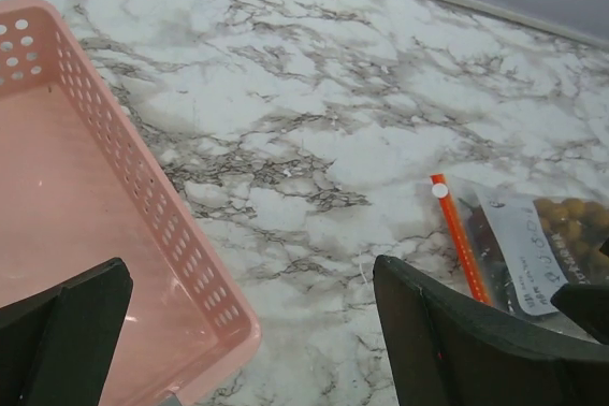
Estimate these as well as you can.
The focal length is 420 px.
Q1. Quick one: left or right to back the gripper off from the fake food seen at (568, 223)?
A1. left

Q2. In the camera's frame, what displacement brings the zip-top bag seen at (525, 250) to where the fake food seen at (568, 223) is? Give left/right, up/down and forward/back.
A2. right: 6cm; up: 2cm; forward: 3cm

